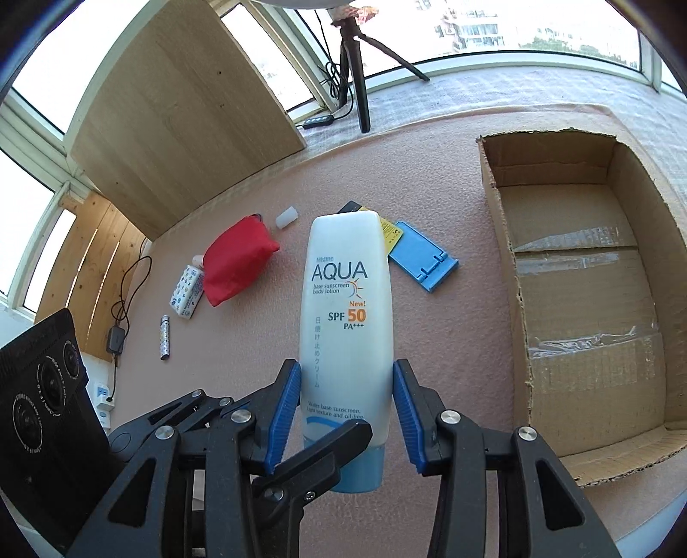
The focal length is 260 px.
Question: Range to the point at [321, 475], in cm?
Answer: It's roughly 8.1 cm from the lens.

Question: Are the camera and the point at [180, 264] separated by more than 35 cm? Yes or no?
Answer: Yes.

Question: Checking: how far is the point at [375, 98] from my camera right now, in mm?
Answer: The camera is 389 mm from the point at [375, 98].

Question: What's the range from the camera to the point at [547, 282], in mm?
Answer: Somewhere near 168 mm.

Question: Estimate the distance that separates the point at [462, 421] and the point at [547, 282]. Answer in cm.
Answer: Somewhere around 16.6 cm.

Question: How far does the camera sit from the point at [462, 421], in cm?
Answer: Depth: 7.2 cm.

